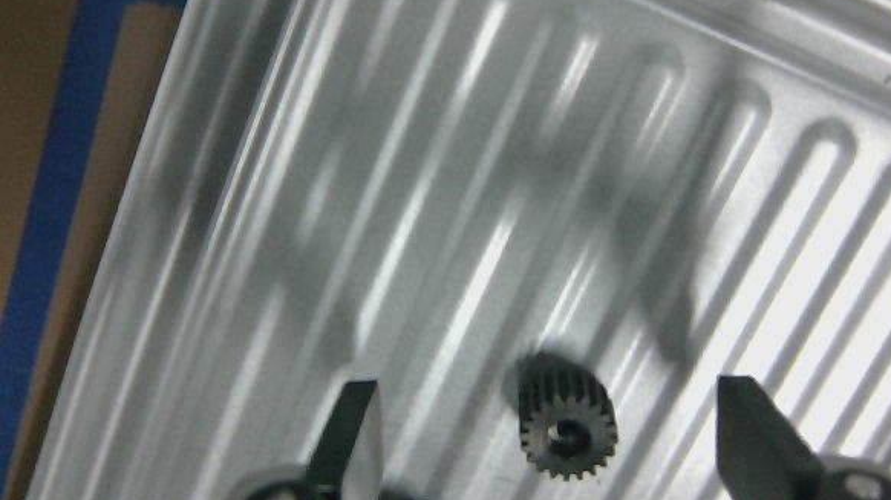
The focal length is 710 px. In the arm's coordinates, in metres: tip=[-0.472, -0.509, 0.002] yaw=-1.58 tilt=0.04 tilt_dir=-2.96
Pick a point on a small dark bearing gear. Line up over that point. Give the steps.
Small dark bearing gear: at (570, 438)
Spot straight below the gripper: (545, 409)
Error right in the picture ≈ 0.005 m
Error up in the picture ≈ -0.006 m
Picture right, in the arm's axes = (cos(yaw), sin(yaw)) = (cos(-1.58), sin(-1.58)) = (-0.009, -1.000)
Picture up, in the arm's axes = (-sin(yaw), cos(yaw)) = (1.000, -0.009)
Move = error right · picture right + error up · picture up = 0.005 · (-0.009, -1.000) + (-0.006) · (1.000, -0.009) = (-0.006, -0.005) m
New position = tip + move = (-0.472, -0.509) + (-0.006, -0.005) = (-0.478, -0.514) m
Length of the move = √((-0.006)² + (-0.005)²) = 0.008 m
Lined up already (within 0.02 m)? 0.008 < 0.02, so yes
